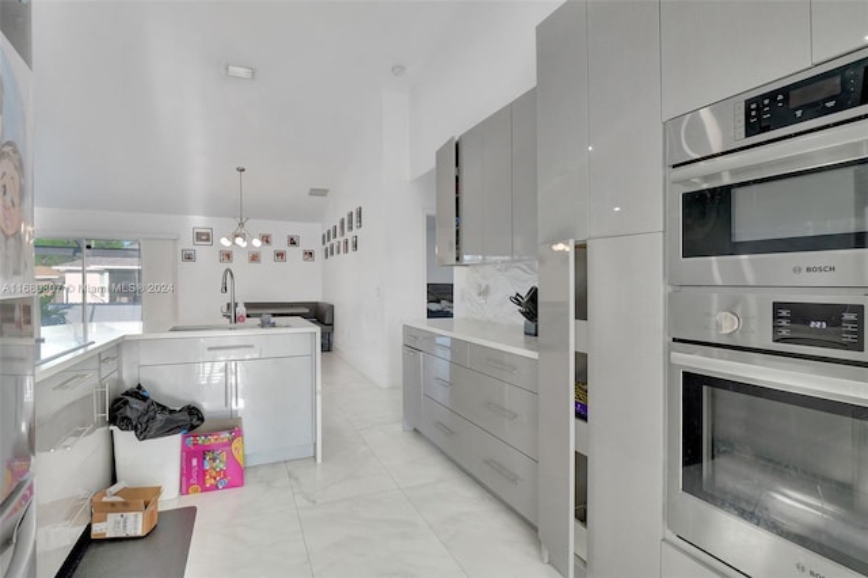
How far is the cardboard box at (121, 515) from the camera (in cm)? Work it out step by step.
Edge pixels: (90, 511), (159, 511)
Actual size ≈ 30.2 cm
Apparent size = 159 - 90 = 69 px
Focal length ≈ 420 px
Depth = focal length × actual size / apparent size = 420 × 30.2 / 69 = 183.8 cm
